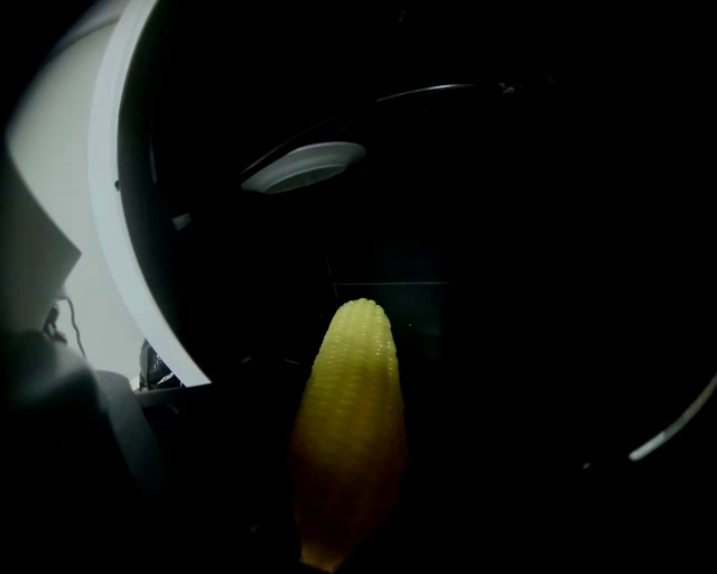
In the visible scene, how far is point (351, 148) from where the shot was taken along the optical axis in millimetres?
162

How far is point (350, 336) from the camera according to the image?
102 millimetres

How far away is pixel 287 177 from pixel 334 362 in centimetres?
20.4

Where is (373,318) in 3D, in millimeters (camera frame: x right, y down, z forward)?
(10, 24, 113)

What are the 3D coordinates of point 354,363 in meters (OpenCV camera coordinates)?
(-0.002, 0.043, 0.086)

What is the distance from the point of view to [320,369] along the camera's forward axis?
0.087 metres

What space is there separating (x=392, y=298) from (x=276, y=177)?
0.286 metres

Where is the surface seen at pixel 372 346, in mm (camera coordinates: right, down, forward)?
(8, 37, 97)

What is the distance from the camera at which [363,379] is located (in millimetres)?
78

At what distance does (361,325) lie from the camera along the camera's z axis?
108 millimetres

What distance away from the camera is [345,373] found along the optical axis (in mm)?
81

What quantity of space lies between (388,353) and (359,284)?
280 millimetres

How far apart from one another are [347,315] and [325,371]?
4.1cm

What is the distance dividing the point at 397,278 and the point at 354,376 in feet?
0.861

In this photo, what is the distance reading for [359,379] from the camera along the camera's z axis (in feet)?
0.254

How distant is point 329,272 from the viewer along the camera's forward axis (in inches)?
15.96

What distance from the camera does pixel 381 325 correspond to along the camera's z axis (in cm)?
11.0
